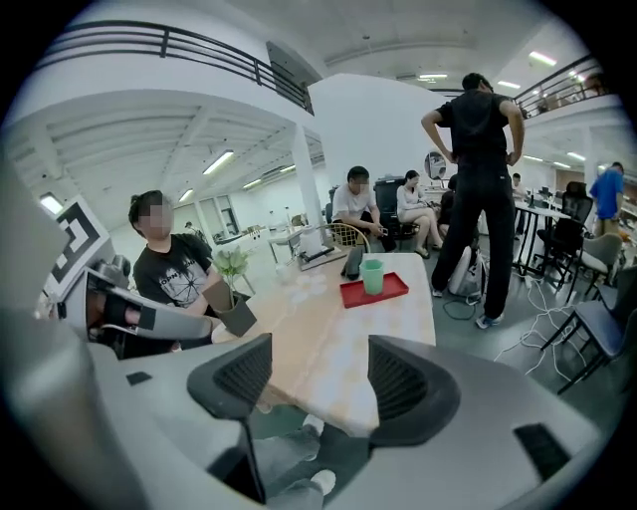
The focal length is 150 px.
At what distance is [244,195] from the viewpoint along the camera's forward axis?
4.895 meters

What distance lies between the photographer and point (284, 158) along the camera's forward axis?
4.004 metres

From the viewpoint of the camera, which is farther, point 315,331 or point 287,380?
point 315,331

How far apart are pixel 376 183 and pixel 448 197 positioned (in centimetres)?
111.8

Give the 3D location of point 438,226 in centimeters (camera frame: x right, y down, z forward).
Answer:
(162.7, -43.0, 171.2)

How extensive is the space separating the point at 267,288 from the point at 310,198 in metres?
2.301

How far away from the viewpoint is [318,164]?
153.90 inches

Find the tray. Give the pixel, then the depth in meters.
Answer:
[386,292], 0.422 meters

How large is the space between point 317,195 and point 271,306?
246.6cm

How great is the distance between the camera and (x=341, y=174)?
9.515ft

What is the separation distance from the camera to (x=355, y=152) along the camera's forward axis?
2636 millimetres

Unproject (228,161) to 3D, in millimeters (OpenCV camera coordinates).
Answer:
(-2302, -2454, 3107)

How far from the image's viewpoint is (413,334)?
27.6 centimetres

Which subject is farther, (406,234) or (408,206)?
(406,234)

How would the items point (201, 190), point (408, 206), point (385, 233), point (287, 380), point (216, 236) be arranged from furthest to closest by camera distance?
1. point (216, 236)
2. point (201, 190)
3. point (408, 206)
4. point (385, 233)
5. point (287, 380)

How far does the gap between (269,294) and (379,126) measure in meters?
3.482

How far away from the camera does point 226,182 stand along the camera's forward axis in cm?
416.5

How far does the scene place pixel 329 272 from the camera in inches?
24.33
